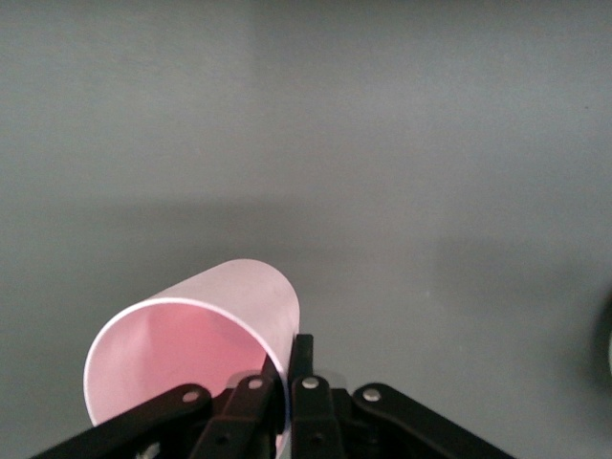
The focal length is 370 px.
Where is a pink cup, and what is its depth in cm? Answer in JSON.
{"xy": [207, 332], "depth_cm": 20.1}
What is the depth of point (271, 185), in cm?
41.2
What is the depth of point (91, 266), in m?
0.456
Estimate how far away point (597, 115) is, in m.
0.371
